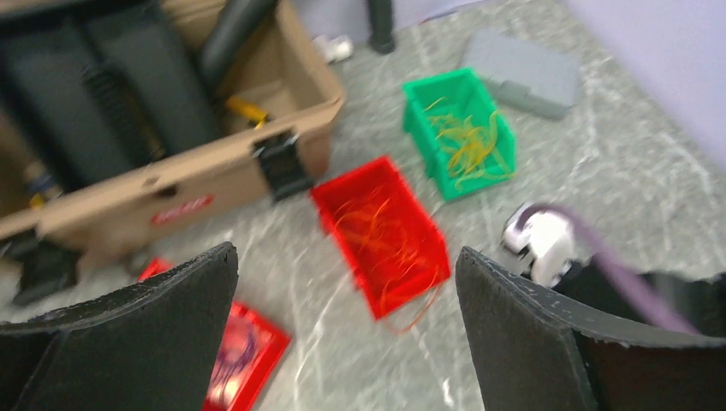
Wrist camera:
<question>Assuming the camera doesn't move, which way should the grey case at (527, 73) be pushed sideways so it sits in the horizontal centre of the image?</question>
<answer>left</answer>
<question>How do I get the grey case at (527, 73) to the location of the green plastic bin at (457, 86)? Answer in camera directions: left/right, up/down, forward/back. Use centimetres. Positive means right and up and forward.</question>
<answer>-12.7, -3.2, -2.9</answer>
